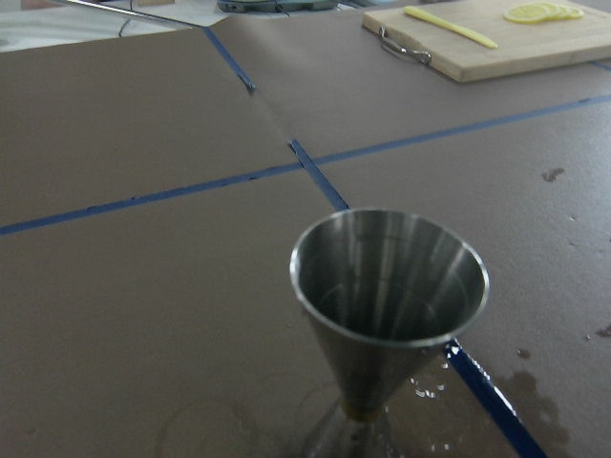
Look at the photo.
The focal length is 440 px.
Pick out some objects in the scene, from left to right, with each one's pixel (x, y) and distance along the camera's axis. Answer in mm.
1. yellow knife: [417, 12], 602 mm
2. wooden cutting board: [523, 48], 514 mm

